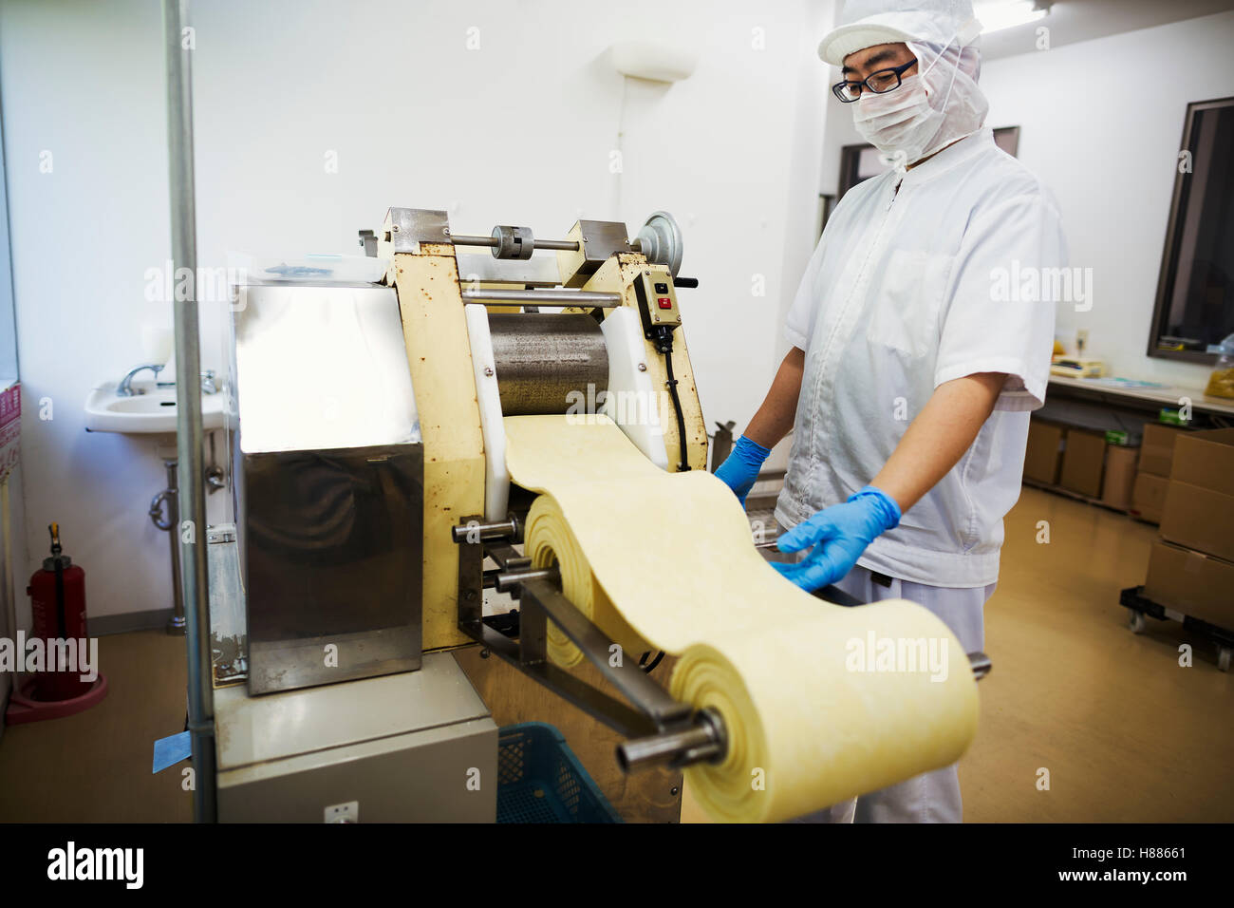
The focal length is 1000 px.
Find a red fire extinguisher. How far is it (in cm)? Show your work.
Location: (60, 623)
Opposite edges: (56, 524), (61, 699)
Size in pixels = sqrt((61 - 56)**2 + (699 - 524)**2) = 175 px
Physical size ~ 46.8 cm
Depth = focal length * physical size / size in pixels = 1000 * 46.8 / 175 = 267.4 cm
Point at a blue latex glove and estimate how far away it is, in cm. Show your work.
Location: (837, 538)
Opposite edges: (785, 576), (891, 498)
Size in pixels = sqrt((891 - 785)**2 + (576 - 498)**2) = 132 px
Physical size ~ 18.1 cm
Depth = focal length * physical size / size in pixels = 1000 * 18.1 / 132 = 137.1 cm
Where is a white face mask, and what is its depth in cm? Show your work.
Location: (917, 114)
Opposite edges: (865, 139), (976, 85)
Size in pixels = sqrt((976 - 865)**2 + (139 - 85)**2) = 123 px
Physical size ~ 20.7 cm
Depth = focal length * physical size / size in pixels = 1000 * 20.7 / 123 = 168.3 cm
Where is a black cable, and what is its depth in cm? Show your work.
Location: (673, 393)
Opposite edges: (663, 328), (686, 469)
Size in pixels = sqrt((686 - 663)**2 + (469 - 328)**2) = 143 px
Physical size ~ 24.4 cm
Depth = focal length * physical size / size in pixels = 1000 * 24.4 / 143 = 170.6 cm
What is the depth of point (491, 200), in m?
3.327
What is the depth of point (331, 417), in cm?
135.6
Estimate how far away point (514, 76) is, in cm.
328.0
